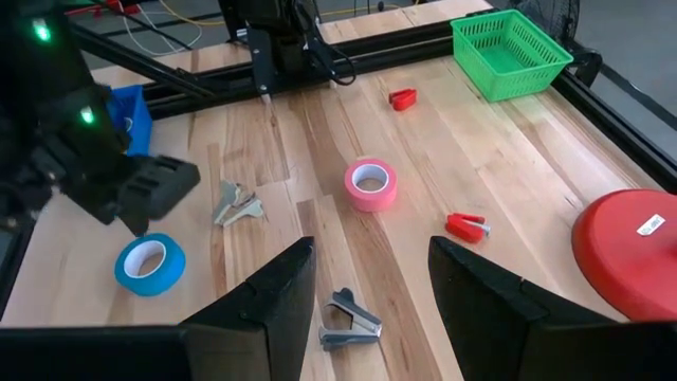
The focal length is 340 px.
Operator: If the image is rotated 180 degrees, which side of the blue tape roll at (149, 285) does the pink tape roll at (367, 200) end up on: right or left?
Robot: left
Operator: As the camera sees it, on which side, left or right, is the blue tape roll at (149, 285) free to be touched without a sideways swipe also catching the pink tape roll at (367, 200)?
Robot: left
